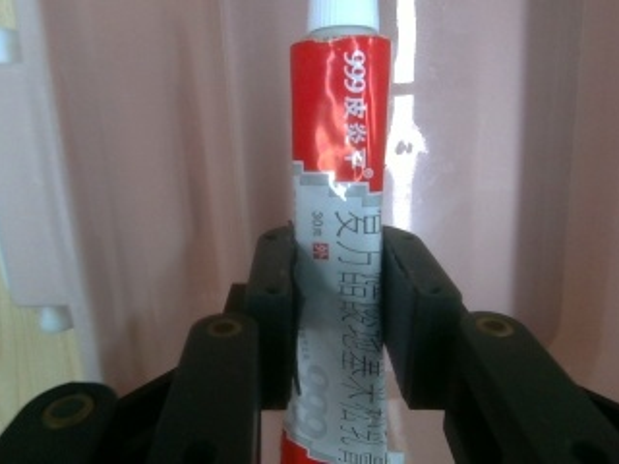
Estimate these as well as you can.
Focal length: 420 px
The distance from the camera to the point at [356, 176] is 7.9 cm.
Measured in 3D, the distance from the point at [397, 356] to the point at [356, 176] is 3.5 cm.
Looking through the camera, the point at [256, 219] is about 18.5 cm away.
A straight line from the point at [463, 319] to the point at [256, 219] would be 12.7 cm long.
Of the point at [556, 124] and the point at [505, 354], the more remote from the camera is the point at [556, 124].
